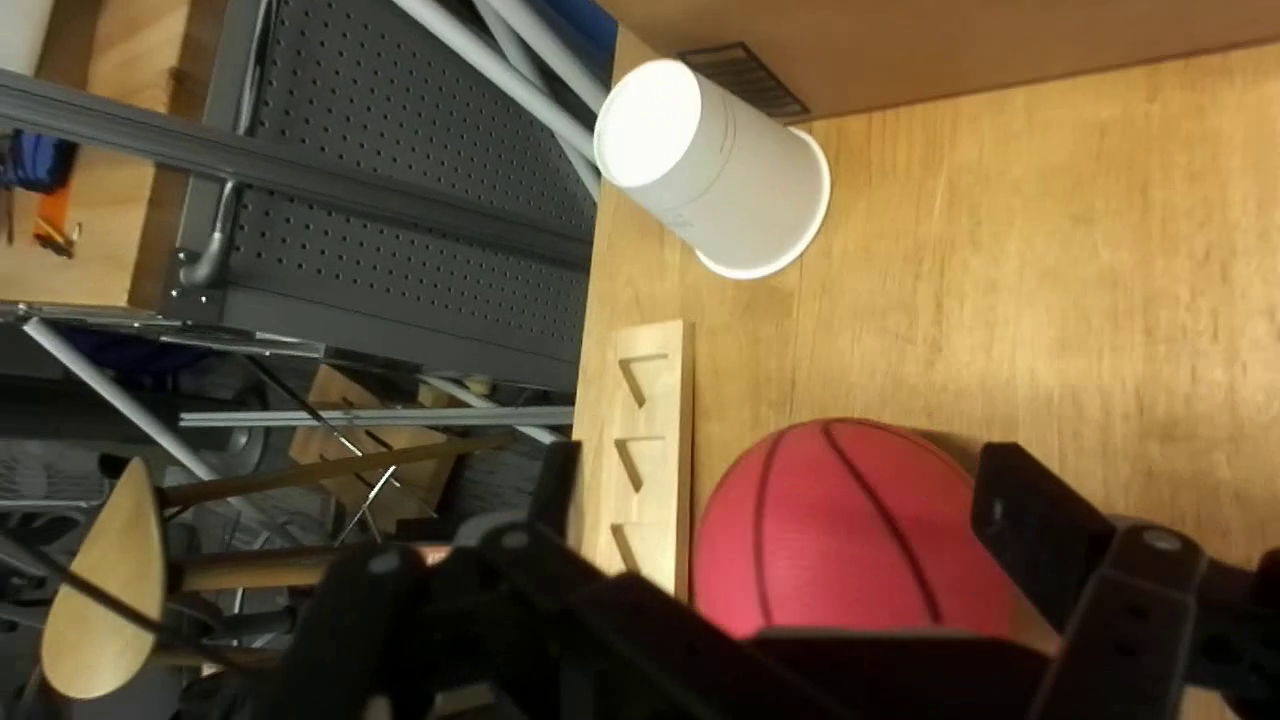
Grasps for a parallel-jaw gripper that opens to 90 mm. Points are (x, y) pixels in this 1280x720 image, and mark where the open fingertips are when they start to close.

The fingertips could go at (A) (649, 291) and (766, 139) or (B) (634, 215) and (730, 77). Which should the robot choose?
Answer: B

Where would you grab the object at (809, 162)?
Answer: [[634, 226], [743, 73]]

